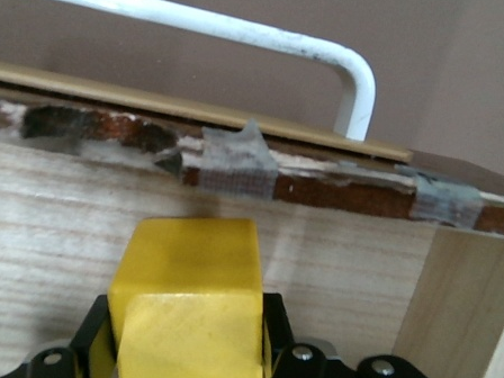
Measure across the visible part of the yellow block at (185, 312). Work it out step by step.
Actual size: about 4.9 cm
Endpoints: (109, 312), (262, 312)
Apparent size = 262 - 109 = 153 px
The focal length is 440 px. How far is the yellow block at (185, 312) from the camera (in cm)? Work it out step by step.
Depth = focal length * actual size / apparent size = 440 * 4.9 / 153 = 14.1 cm
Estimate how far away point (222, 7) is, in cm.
27.6
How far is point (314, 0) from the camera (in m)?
0.281
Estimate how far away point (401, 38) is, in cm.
29.6
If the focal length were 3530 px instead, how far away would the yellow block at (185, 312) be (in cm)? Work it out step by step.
Depth = focal length * actual size / apparent size = 3530 * 4.9 / 153 = 113.1 cm
